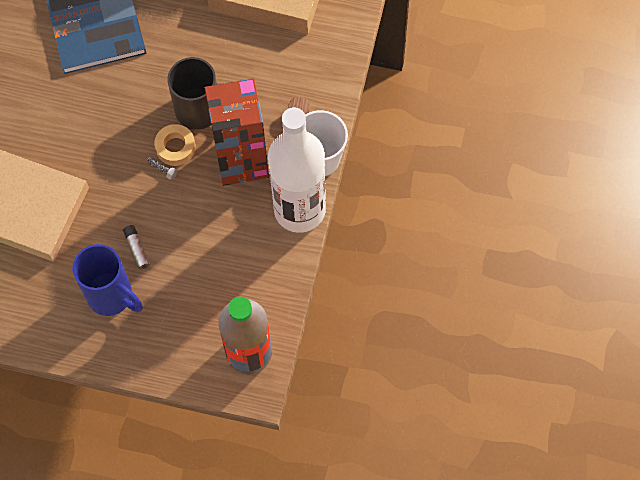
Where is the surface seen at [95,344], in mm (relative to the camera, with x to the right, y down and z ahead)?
(-317, 148, 2069)

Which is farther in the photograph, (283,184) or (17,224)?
(17,224)

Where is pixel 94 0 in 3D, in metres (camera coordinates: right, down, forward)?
(-0.347, -0.368, 2.252)

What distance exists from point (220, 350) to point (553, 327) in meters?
0.869

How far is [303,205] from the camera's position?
2.032 meters

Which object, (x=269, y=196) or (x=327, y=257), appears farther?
(x=327, y=257)

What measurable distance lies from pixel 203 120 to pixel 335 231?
678 millimetres

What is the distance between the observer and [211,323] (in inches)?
81.79

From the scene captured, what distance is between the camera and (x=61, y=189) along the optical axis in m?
2.124

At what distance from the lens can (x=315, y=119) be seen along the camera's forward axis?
211.6 cm

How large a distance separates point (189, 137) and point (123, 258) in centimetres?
20.5

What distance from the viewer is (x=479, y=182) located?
2.823 m

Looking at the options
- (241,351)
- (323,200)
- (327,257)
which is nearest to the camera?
(241,351)

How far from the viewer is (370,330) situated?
107.03 inches

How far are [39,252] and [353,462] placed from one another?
31.59 inches

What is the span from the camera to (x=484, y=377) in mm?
2683

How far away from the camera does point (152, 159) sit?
7.084 feet
